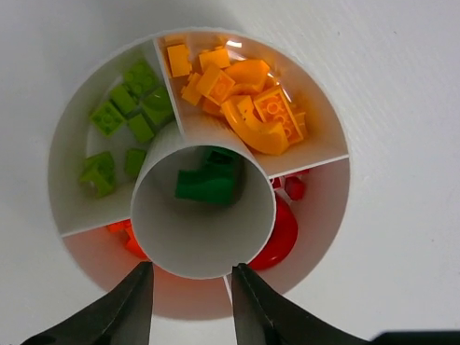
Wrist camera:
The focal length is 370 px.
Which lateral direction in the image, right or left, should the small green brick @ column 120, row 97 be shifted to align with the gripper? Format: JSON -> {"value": "right"}
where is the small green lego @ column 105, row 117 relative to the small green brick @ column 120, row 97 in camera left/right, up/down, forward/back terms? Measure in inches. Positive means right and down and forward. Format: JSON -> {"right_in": -0.4, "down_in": 0.4, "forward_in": 0.0}
